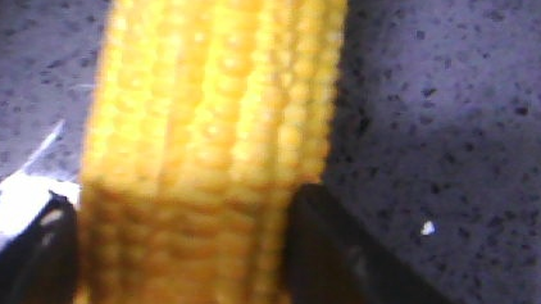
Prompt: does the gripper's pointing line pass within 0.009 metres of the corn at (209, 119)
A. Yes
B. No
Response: B

